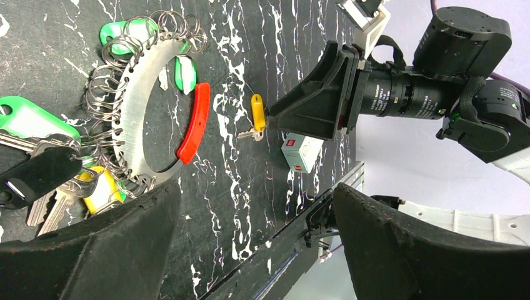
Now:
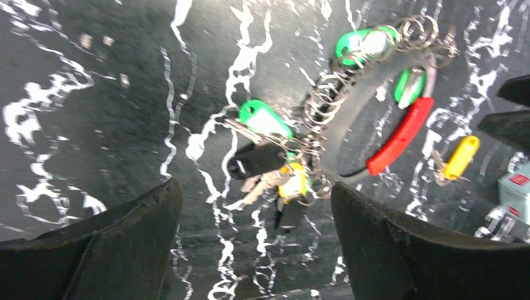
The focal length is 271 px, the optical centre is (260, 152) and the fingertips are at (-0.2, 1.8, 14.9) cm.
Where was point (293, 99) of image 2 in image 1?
[66, 94]
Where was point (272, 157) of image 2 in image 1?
[63, 163]
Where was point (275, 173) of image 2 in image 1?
[72, 184]
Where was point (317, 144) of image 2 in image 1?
[115, 139]
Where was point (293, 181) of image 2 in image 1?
[101, 187]
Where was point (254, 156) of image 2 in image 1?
[32, 169]
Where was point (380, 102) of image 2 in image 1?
[165, 91]
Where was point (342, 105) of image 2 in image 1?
[128, 95]
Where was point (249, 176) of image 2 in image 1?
[34, 199]
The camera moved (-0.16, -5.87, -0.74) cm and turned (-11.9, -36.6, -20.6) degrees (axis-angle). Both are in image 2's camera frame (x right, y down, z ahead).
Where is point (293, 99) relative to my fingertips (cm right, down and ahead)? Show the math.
In image 1: (66, 94)
Lens distortion: small
Corrected for the turn = (66, 94) rotated by (11.9, 36.6, 20.6) degrees = (294, 17)
Parallax in y = 17 - 99 = -82 px
Pixels from centre = 17 - 152 = -135 px
Depth = (focal length · move down - pixels from centre · move ahead) / parallax = (271 · (-5.87) - (-135) · (-0.74)) / (-82) = (-1590.77 - 99.9) / (-82) = -1690.67 / (-82) = 20.6 cm
Right of the camera = (x - centre x) · depth / focal length = (293 - 260) · 20.6 / 271 = 2.5 cm
Down from the camera = (y - centre y) · depth / focal length = (99 - 152) · 20.6 / 271 = -4.0 cm
Offset = (right, down, depth) - fingertips = (2.5, -4.0, 20.6) - (-0.2, 1.8, 14.9) = (2.7, -5.8, 5.7) cm
Is that point where the fingertips would close? no
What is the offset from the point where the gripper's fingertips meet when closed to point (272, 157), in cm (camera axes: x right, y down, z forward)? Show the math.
In image 1: (63, 163)
Lens distortion: small
Corrected for the turn = (63, 163) rotated by (11.9, 36.6, 20.6) degrees = (274, 78)
Parallax in y = 78 - 157 = -79 px
Pixels from centre = 78 - 152 = -74 px
Depth = (focal length · move down - pixels from centre · move ahead) / parallax = (271 · (-5.87) - (-74) · (-0.74)) / (-79) = (-1590.77 - 54.76) / (-79) = -1645.53 / (-79) = 20.8 cm
Right of the camera = (x - centre x) · depth / focal length = (272 - 260) · 20.8 / 271 = 0.9 cm
Down from the camera = (y - centre y) · depth / focal length = (157 - 152) · 20.8 / 271 = 0.4 cm
Offset = (right, down, depth) - fingertips = (0.9, 0.4, 20.8) - (-0.2, 1.8, 14.9) = (1.1, -1.4, 5.9) cm
Is that point where the fingertips would close? no
